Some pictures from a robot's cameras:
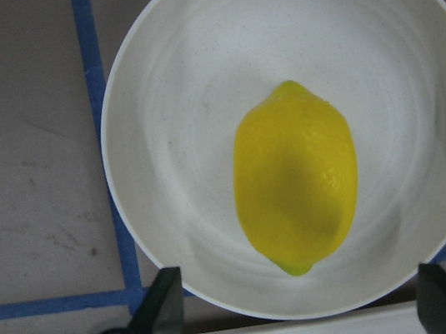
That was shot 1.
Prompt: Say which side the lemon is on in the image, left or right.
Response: Right.

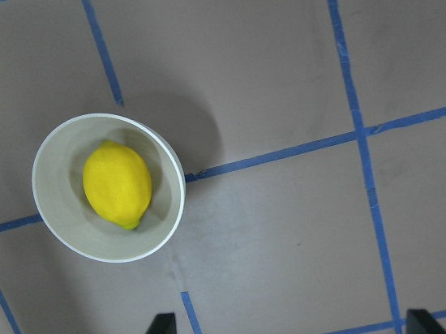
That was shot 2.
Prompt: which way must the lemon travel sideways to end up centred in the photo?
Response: Right.

